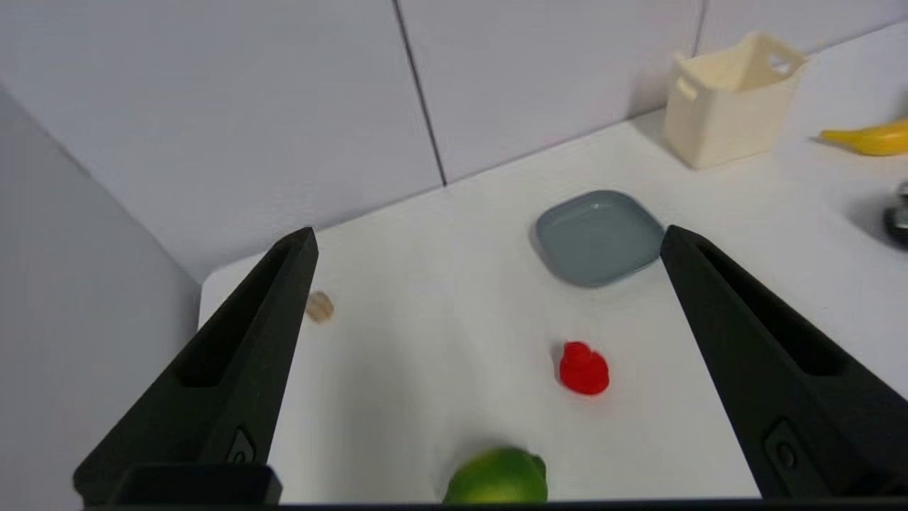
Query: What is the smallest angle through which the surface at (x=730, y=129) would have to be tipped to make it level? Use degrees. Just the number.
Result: 89
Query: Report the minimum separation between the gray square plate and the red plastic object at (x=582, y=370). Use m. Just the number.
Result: 0.097
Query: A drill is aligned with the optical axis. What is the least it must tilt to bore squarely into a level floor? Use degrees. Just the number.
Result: 43
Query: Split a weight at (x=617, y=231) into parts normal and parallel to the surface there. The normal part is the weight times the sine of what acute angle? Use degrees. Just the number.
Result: 88
